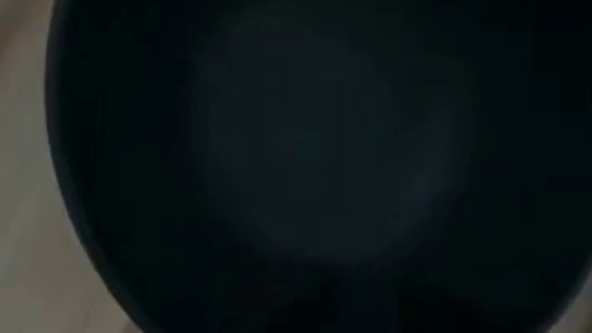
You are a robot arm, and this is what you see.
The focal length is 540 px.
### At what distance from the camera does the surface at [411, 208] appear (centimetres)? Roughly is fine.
18cm

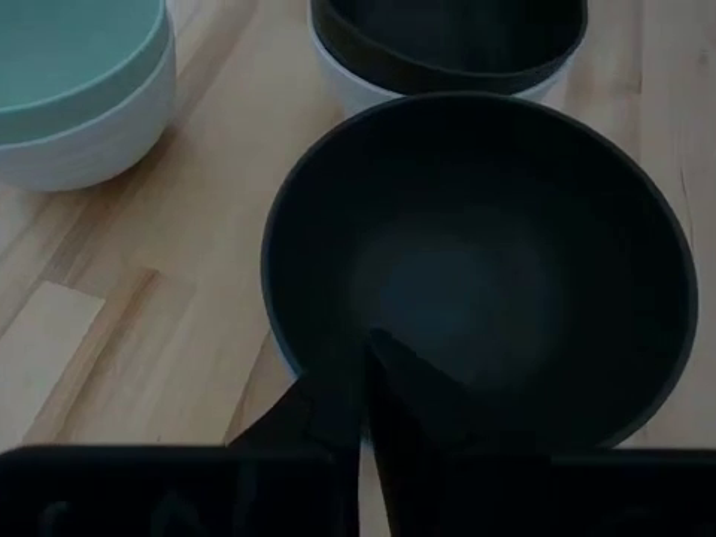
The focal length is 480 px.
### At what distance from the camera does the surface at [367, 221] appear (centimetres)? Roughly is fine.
23cm

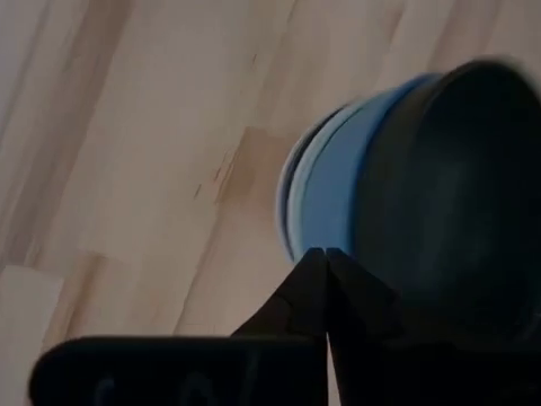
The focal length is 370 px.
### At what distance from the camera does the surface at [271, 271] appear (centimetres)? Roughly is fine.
32cm

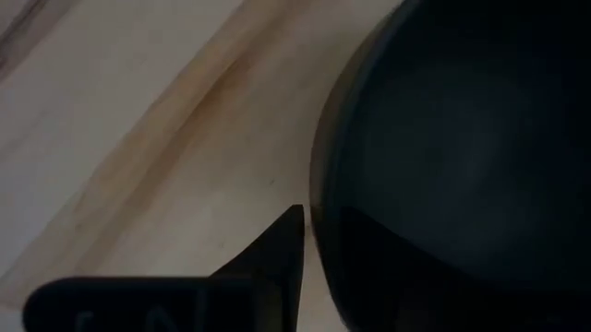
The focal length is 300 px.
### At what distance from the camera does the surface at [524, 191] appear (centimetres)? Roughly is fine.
14cm

